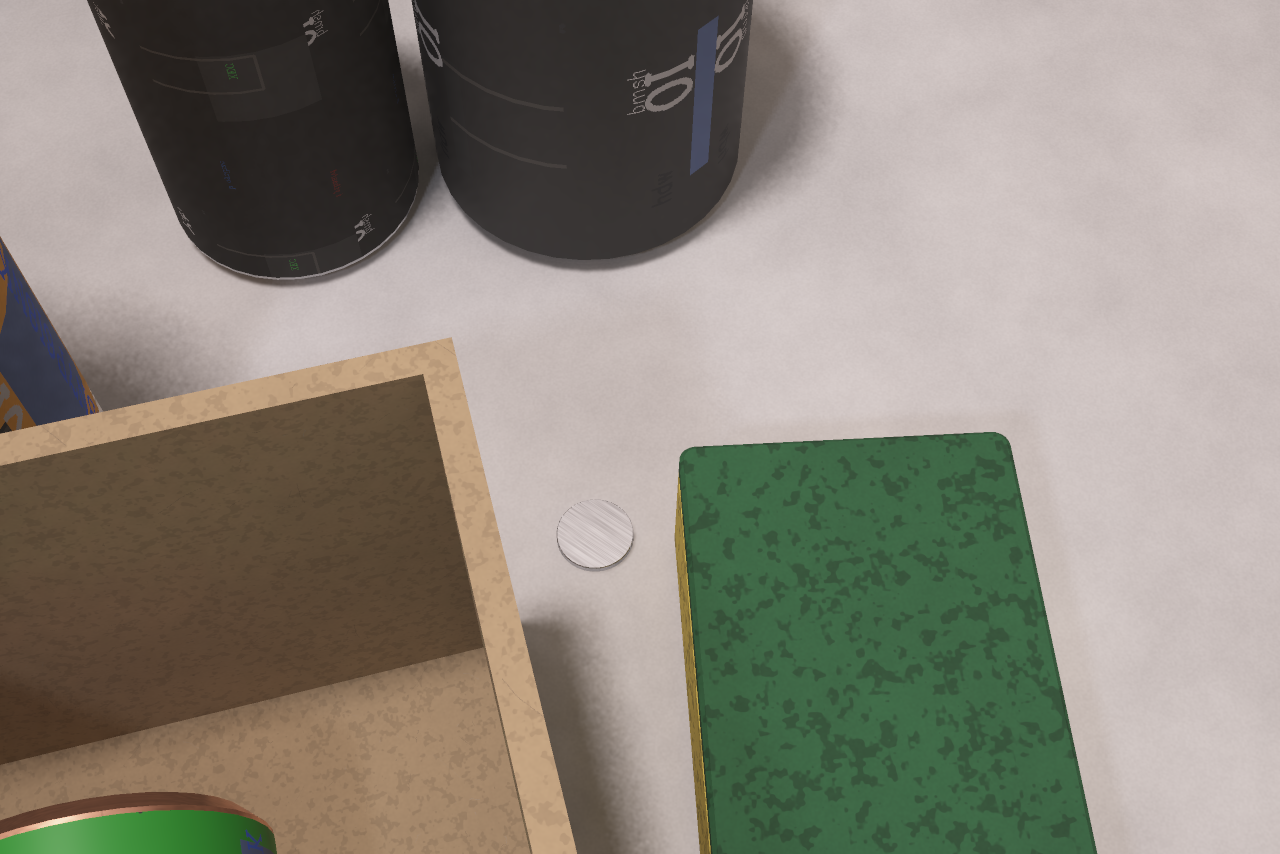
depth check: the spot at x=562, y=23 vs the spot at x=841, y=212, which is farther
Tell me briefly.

The spot at x=841, y=212, by depth.

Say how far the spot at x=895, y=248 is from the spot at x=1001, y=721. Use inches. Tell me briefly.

Roughly 6.0 inches in a straight line.

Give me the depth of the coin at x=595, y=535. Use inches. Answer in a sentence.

It's roughly 14.1 inches from the lens.

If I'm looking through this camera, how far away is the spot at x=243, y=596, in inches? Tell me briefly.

Looks like 11.4 inches.

